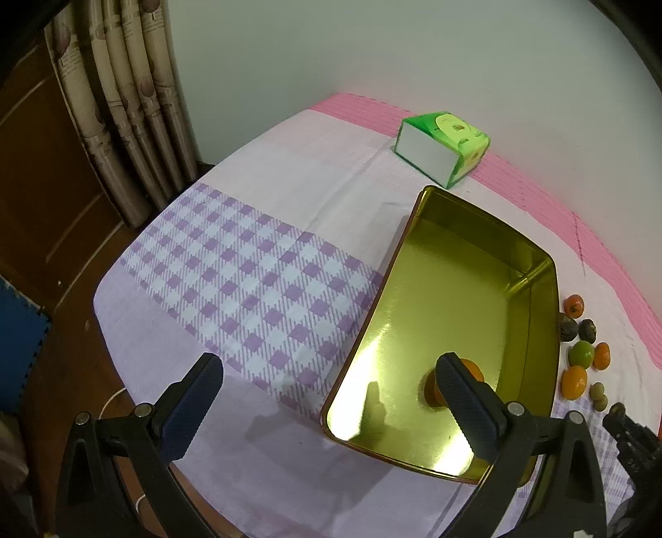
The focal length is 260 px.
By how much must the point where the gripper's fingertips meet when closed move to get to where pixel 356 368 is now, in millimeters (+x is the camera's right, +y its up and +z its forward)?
(21, -32, 53)

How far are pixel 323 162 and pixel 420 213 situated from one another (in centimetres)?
13.9

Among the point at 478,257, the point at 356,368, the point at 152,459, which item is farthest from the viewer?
the point at 478,257

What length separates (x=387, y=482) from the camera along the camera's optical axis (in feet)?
0.465

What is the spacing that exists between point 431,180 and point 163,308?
34.6 cm

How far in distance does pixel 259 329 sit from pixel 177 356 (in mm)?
74

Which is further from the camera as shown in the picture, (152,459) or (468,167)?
(468,167)

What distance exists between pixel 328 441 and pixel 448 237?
231mm

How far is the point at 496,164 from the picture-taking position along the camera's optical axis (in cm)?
36.6

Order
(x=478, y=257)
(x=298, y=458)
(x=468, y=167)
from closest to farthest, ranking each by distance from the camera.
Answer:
(x=298, y=458) < (x=478, y=257) < (x=468, y=167)

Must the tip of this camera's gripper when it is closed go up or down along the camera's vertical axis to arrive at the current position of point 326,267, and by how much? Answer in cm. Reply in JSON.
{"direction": "up", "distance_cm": 4.5}

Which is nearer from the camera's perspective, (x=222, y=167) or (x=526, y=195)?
(x=222, y=167)

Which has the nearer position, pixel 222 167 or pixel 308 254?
pixel 308 254

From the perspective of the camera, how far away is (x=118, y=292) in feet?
0.628

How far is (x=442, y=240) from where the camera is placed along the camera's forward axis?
0.252m

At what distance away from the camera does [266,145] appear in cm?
31.2

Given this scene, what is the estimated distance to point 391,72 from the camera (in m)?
0.366

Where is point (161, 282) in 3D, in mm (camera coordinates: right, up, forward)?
(-157, -2, 203)

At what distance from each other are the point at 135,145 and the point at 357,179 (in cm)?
83.2

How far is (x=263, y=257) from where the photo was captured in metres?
0.224

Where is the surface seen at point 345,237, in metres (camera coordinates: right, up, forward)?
(0.016, 0.041, 0.242)

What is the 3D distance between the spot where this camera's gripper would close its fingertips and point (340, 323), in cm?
7.0

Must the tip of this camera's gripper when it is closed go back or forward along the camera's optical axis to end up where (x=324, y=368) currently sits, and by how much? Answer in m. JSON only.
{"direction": "forward", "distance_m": 0.052}

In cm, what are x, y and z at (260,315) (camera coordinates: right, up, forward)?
(-5.6, -2.9, 19.9)

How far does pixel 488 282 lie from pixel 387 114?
361 mm

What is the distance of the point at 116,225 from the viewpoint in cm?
81.9

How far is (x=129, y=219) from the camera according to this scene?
2.488 feet
